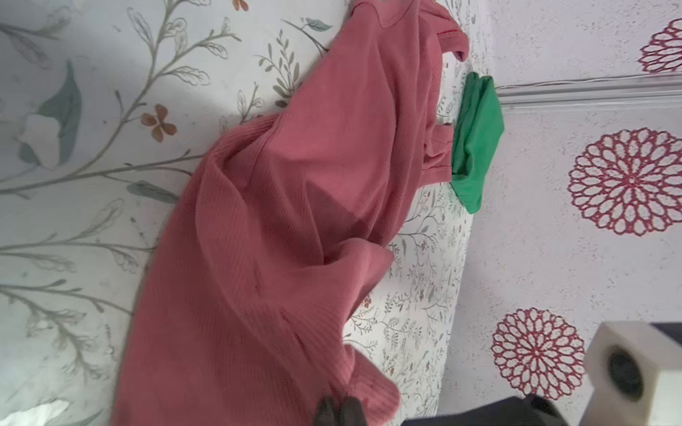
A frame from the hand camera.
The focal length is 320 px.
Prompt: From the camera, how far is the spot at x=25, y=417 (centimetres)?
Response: 11.1 centimetres

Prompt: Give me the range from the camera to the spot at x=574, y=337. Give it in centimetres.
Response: 63.2 centimetres

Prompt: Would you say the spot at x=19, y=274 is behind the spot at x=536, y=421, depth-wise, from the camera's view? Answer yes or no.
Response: no

